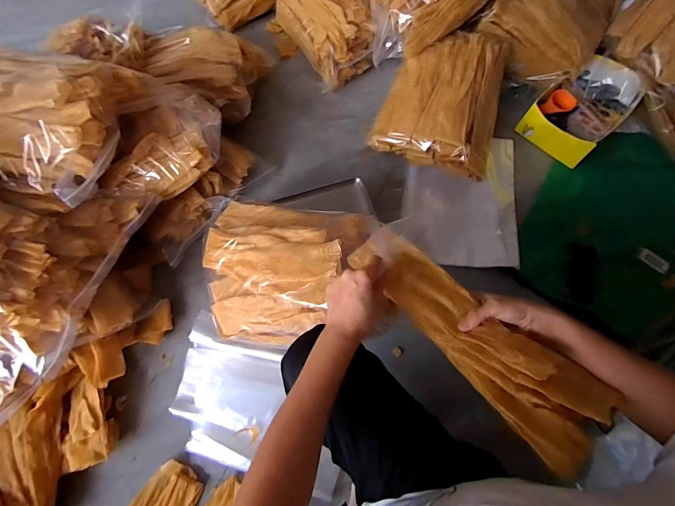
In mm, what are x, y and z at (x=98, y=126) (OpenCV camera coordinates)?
(-463, -245, 641)

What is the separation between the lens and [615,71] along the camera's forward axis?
3.339 feet

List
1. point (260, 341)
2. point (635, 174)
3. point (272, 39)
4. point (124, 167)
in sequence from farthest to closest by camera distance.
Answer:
1. point (272, 39)
2. point (635, 174)
3. point (124, 167)
4. point (260, 341)

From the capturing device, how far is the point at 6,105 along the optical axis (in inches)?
23.90

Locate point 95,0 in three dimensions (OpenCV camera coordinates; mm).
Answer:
(-965, -1005, 1319)

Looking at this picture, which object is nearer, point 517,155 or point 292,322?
point 292,322

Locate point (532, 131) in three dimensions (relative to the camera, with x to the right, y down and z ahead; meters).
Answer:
(0.598, -0.372, 1.019)

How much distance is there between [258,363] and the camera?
32.25 inches

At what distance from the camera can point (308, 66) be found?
112.4 cm

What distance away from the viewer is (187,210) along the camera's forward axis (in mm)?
865

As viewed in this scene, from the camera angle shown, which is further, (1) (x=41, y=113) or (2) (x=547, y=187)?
(2) (x=547, y=187)

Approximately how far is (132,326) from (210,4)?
1069 millimetres

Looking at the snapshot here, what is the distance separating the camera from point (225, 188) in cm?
94.8

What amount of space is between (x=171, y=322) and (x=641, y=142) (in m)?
1.422

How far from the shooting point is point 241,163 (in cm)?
91.3

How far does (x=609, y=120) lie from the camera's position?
103.2 cm

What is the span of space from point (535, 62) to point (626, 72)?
0.891 ft

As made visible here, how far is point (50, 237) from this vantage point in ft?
2.145

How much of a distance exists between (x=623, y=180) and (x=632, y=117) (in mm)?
256

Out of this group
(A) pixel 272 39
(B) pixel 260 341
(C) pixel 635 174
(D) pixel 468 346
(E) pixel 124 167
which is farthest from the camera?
(A) pixel 272 39

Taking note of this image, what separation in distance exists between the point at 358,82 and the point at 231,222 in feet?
2.218

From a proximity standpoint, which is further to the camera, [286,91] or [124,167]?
[286,91]

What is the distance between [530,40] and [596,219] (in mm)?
555
